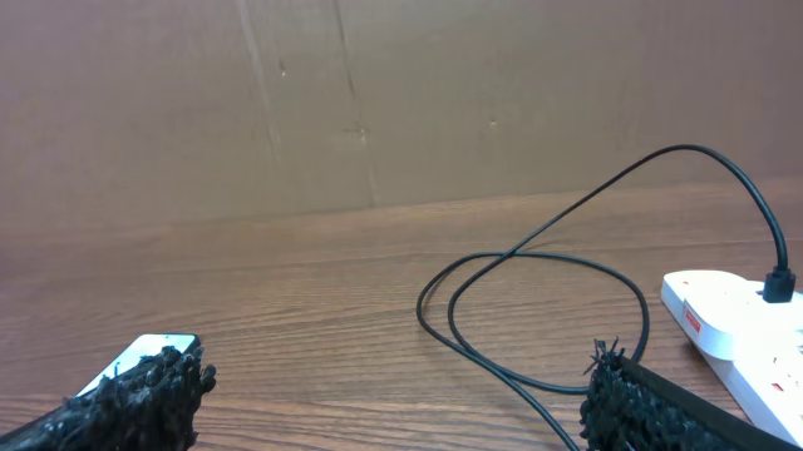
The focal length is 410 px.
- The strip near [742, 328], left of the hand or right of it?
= right
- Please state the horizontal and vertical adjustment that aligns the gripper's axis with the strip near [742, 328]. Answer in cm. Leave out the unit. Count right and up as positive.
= 21.8, -9.6
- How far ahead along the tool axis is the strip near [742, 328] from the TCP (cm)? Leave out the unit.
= 13.5
